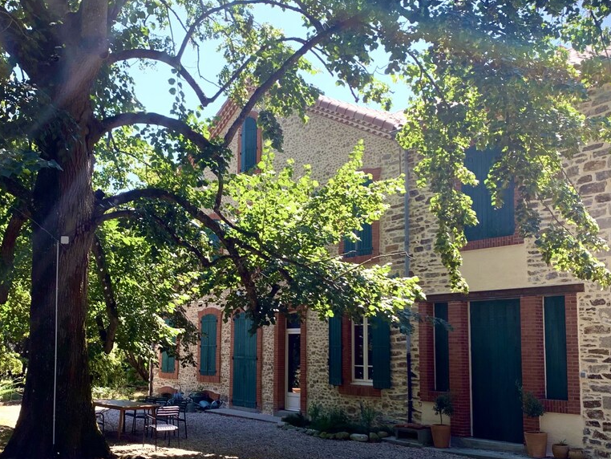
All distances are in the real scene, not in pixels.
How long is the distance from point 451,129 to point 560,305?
4.05 meters

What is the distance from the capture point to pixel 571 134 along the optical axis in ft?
25.0

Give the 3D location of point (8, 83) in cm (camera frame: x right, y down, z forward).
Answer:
(-339, -166, 716)

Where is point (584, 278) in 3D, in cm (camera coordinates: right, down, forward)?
(376, 68, 882)

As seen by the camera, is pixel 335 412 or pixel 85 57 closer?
pixel 85 57

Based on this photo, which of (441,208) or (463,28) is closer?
(463,28)

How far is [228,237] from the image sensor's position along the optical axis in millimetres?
9871

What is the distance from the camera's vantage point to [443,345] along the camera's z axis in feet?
41.6

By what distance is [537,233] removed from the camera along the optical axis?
8.36m

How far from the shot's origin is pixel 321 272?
9983 millimetres

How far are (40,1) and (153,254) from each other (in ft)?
12.6

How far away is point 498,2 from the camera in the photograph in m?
7.90

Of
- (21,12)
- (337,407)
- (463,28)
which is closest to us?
(463,28)

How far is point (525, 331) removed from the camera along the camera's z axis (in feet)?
37.1

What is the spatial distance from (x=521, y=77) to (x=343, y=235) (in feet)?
19.9

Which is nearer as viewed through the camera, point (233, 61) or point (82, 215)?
point (82, 215)

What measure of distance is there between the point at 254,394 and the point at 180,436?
14.7 ft

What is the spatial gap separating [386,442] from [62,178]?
314 inches

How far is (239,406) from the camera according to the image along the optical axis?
17.6 metres

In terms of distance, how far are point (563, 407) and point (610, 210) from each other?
3.30 meters

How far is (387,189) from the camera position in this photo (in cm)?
1254

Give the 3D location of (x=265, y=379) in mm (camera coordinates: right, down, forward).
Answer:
(-1085, 4005, 16690)

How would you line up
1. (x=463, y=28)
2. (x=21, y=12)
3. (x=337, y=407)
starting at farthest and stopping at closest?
(x=337, y=407) → (x=21, y=12) → (x=463, y=28)
